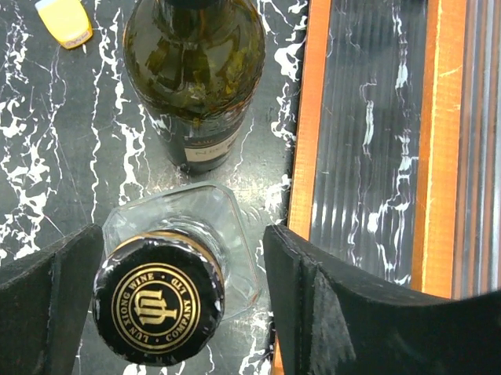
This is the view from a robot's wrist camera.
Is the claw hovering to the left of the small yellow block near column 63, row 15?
no
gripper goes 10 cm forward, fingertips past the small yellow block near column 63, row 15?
no
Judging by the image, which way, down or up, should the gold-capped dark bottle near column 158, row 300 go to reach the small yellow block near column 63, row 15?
up
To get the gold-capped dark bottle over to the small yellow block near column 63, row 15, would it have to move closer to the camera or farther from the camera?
farther
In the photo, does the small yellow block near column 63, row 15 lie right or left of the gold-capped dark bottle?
left
